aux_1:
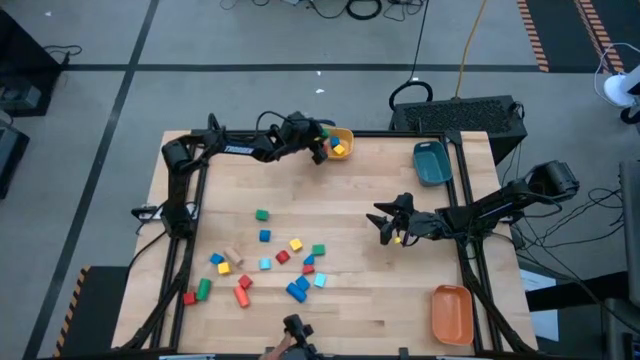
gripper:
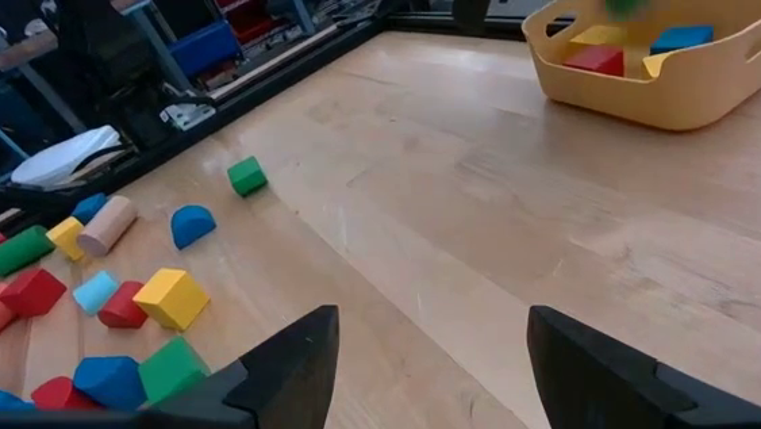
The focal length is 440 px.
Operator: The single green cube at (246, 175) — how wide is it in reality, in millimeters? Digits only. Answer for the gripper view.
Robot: 31
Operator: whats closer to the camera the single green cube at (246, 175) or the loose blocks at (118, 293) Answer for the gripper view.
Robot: loose blocks
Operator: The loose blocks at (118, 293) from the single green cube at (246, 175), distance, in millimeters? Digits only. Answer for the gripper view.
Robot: 145
